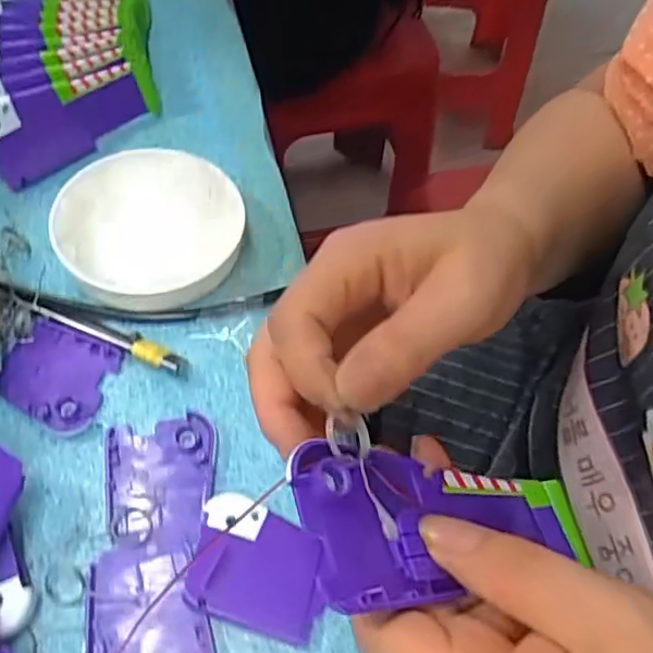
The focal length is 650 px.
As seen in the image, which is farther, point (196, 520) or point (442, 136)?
point (442, 136)

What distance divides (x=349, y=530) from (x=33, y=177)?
1.016 feet

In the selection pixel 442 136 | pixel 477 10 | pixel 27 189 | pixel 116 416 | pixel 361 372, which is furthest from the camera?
pixel 477 10

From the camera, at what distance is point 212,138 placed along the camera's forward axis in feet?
1.399

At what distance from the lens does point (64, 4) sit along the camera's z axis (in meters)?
0.439

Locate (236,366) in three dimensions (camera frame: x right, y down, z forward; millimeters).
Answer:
(-49, 21, 341)

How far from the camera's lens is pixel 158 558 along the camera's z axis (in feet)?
0.939

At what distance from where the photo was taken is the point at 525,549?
0.673 ft

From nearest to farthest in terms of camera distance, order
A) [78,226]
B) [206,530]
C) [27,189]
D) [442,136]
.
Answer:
[206,530] < [78,226] < [27,189] < [442,136]

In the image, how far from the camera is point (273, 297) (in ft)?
1.185

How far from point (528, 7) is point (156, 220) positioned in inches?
50.11

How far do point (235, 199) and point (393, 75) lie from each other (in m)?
0.592

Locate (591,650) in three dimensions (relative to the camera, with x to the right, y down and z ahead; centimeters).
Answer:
(7.0, 8.7, 18.5)

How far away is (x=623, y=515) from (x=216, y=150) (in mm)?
306

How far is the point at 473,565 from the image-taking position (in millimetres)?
202

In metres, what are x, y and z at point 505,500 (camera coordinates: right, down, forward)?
(0.064, 0.064, 0.252)

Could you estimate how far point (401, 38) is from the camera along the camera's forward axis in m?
0.863

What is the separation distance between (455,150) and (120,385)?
124.0 centimetres

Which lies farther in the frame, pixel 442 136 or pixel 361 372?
pixel 442 136

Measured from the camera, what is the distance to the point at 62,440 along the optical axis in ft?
1.018

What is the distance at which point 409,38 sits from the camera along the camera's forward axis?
86.8cm

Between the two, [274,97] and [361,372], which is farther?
[274,97]

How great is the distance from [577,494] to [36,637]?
25.8 centimetres
